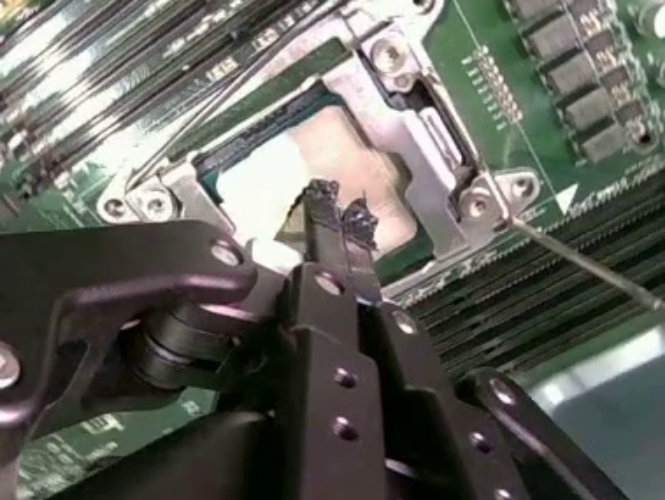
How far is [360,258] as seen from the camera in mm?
143

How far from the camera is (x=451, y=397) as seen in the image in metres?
0.102

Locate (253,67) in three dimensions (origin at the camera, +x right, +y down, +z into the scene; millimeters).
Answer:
(-19, -44, 170)

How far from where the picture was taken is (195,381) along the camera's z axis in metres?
0.108

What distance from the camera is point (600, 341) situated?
21.5 centimetres

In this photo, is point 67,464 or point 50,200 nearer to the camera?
point 50,200

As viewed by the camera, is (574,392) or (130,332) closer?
(130,332)

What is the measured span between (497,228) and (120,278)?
4.90 inches

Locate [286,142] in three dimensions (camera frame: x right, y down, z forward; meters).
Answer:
(-0.011, -0.026, 0.173)

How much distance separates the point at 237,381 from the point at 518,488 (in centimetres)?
4.6

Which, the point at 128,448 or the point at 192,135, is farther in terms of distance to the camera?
the point at 128,448

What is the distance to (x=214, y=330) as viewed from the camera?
4.22 inches

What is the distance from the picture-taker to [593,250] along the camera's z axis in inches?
7.87

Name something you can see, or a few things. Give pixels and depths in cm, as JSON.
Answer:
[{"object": "thin locking lever", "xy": [623, 281], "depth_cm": 20.2}, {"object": "cpu", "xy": [290, 178], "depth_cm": 17.7}]

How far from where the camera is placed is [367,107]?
0.542 ft

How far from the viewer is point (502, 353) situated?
0.214m

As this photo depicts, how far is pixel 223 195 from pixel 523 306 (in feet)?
0.303

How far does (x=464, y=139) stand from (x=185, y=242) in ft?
0.298
